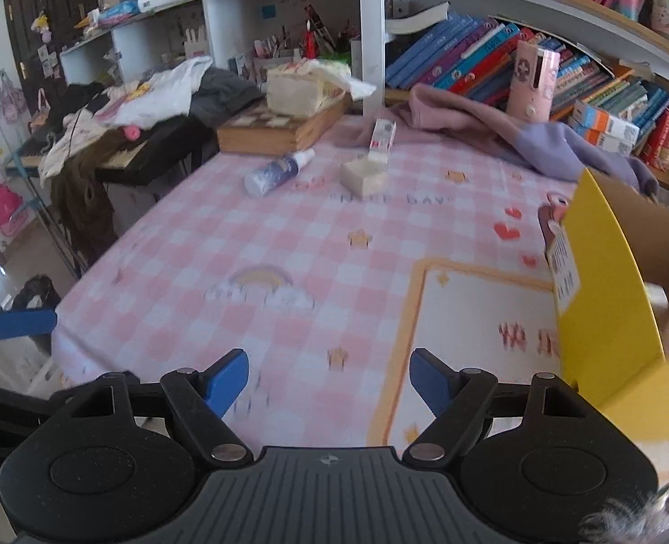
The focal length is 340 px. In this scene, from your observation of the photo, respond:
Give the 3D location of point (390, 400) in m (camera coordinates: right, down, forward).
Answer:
(0.041, 0.094, 0.233)

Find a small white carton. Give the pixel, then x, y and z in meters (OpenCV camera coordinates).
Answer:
(382, 134), at (0.075, -0.211, 0.487)

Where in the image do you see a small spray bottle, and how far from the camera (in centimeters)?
[277, 172], 41.6 centimeters

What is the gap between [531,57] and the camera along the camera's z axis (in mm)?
417

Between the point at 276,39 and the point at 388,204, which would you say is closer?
the point at 388,204

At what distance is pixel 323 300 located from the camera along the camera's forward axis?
0.987ft

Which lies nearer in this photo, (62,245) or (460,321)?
(460,321)

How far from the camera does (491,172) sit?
464mm

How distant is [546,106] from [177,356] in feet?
2.21

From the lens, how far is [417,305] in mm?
294

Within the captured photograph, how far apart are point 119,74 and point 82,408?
3.870ft

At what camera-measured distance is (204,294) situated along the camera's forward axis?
0.31m

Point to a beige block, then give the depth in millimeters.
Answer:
(364, 177), 393 millimeters

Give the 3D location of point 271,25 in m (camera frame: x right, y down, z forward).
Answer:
(-0.177, -0.713, 0.775)

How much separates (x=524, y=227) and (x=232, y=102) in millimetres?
593

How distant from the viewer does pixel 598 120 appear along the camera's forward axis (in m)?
0.44

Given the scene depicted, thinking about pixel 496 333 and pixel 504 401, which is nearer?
pixel 504 401

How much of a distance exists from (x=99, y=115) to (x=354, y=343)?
2.615ft

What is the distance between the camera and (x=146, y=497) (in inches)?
1.53

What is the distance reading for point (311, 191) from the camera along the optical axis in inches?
16.77
